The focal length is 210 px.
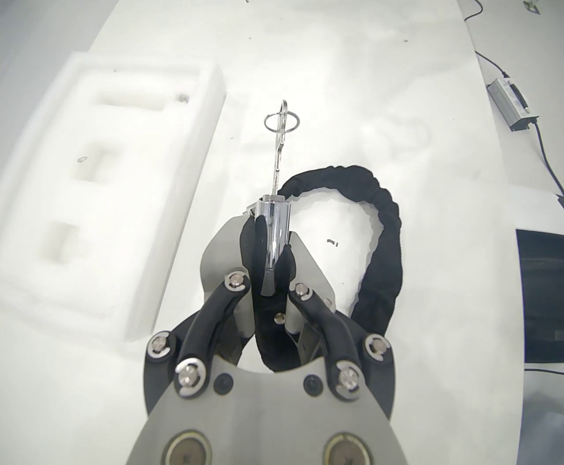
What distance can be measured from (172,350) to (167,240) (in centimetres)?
15.7

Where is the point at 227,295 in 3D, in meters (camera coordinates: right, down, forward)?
(-0.017, 0.023, 0.083)

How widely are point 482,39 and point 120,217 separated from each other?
574 millimetres

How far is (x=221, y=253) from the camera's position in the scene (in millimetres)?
98

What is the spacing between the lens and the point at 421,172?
9.32 inches

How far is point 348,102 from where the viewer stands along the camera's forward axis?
0.26m

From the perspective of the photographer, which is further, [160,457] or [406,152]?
[406,152]

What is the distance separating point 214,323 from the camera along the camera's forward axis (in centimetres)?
7.5

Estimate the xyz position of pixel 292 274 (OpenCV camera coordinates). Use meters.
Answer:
(0.010, 0.018, 0.099)

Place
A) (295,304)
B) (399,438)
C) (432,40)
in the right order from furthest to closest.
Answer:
(432,40) > (399,438) > (295,304)

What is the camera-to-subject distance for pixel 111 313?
0.17 meters

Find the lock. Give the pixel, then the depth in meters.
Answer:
(275, 219), 0.112 meters

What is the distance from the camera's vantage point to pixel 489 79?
27.0 cm

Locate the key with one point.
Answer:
[279,150]

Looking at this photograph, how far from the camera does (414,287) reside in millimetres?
208

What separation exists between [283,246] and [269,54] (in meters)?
0.31

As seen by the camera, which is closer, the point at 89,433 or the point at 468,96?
the point at 89,433

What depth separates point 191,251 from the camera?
22.4 cm

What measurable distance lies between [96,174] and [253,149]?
174mm
